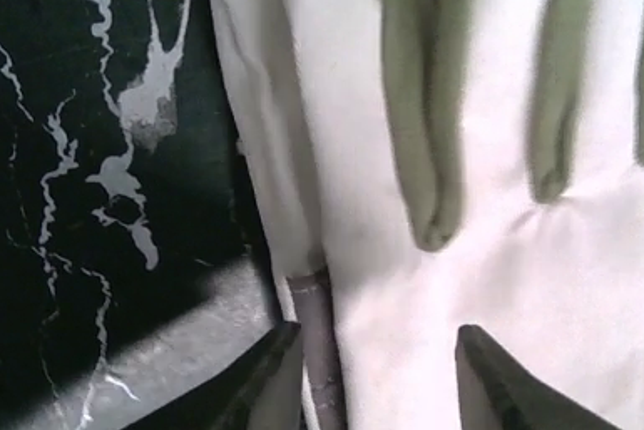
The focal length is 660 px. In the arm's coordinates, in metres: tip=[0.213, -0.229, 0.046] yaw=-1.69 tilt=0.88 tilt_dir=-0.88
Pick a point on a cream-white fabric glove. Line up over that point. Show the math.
Cream-white fabric glove: pixel (534, 97)
Where the gripper would land: (347, 322)
Offset right in the picture ≈ 0.045 m
Offset up in the picture ≈ 0.052 m
Picture right, in the arm's axes = (cos(yaw), sin(yaw)) = (cos(-1.69), sin(-1.69)) = (-0.119, -0.993)
Picture up, in the arm's axes = (-sin(yaw), cos(yaw)) = (0.993, -0.119)
Move = offset right · picture right + offset up · picture up = 0.045 · (-0.119, -0.993) + 0.052 · (0.993, -0.119) = (0.046, -0.051) m
Goal = tip + move = (0.213, -0.229) + (0.046, -0.051) = (0.259, -0.280) m
Length of the move = √(0.046² + (-0.051)²) = 0.069 m
Lined up before the move (within 0.02 m)? 0.069 ≥ 0.02, so no
